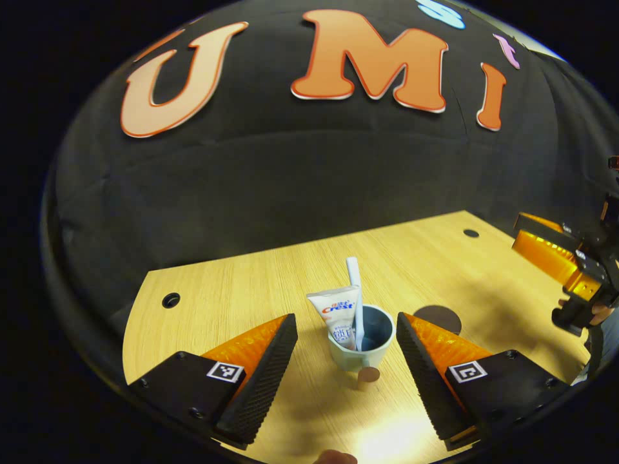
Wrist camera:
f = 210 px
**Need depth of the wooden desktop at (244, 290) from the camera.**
46.3 cm from the camera.

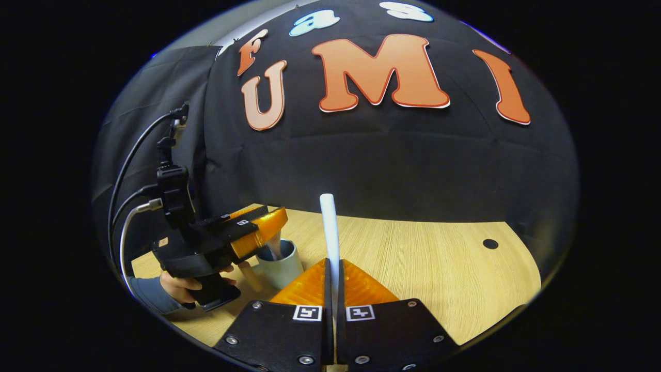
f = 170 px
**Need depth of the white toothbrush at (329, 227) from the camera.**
13.8 cm from the camera.

